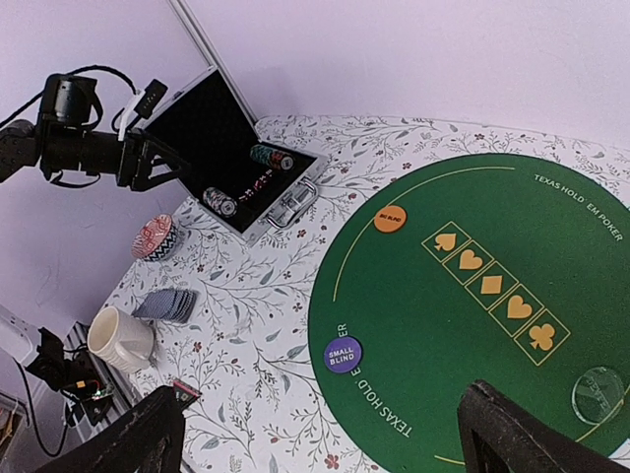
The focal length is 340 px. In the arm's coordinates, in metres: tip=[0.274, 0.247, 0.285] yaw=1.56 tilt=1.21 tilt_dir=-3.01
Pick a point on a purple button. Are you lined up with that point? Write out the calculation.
Purple button: pixel (342, 354)
Where the gripper would land, going straight down: (423, 453)
Offset right in the picture ≈ -0.080 m
Offset up in the picture ≈ 0.131 m
Picture right, in the arm's axes = (cos(yaw), sin(yaw)) = (cos(1.56), sin(1.56)) = (0.011, 1.000)
Picture up, in the arm's axes = (-sin(yaw), cos(yaw)) = (-1.000, 0.011)
Move = offset right × picture right + offset up × picture up = -0.080 × (0.011, 1.000) + 0.131 × (-1.000, 0.011) = (-0.132, -0.079) m
Target = tip + move = (0.274, 0.247) + (-0.132, -0.079) = (0.142, 0.168) m
Distance to move = √((-0.132)² + (-0.079)²) = 0.154 m
Lined up (within 0.02 m)? 0.154 ≥ 0.02, so no
